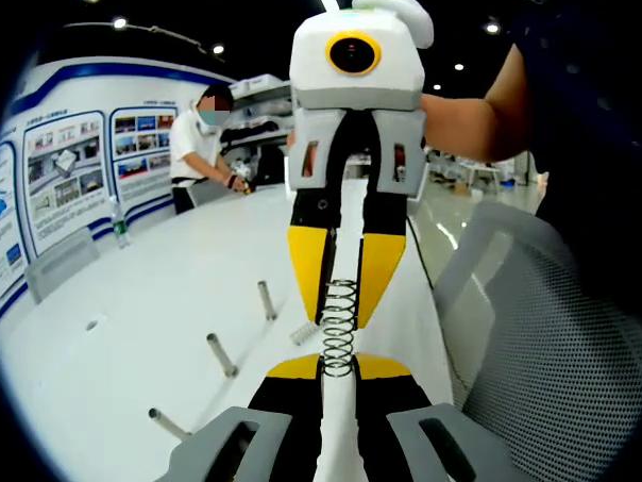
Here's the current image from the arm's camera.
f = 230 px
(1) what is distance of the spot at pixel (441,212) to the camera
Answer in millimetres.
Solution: 3149 millimetres
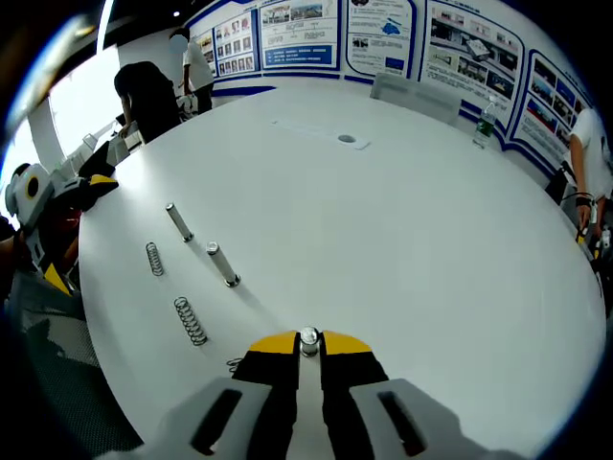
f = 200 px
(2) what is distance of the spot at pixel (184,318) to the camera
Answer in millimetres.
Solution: 162 millimetres
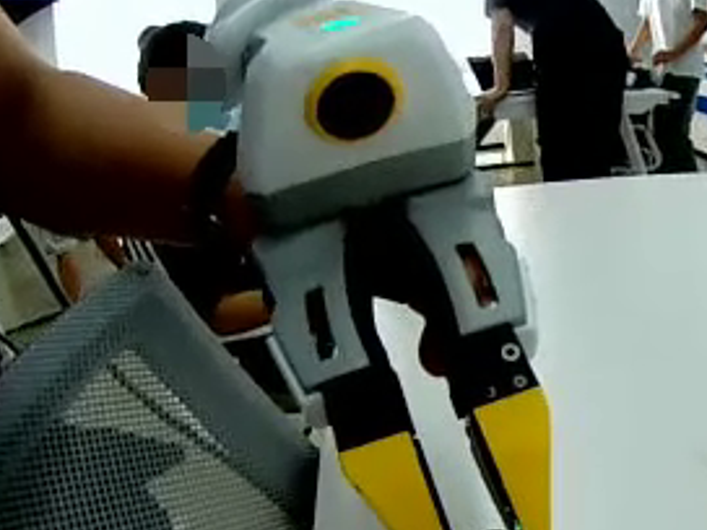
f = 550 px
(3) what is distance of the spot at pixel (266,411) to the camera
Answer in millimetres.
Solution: 332 millimetres
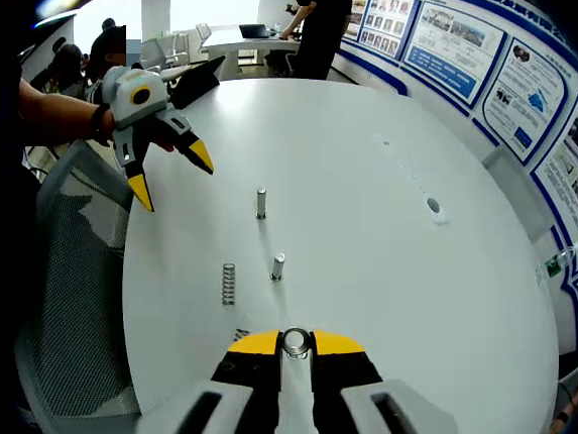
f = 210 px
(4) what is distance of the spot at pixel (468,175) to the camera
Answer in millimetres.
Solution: 515 millimetres
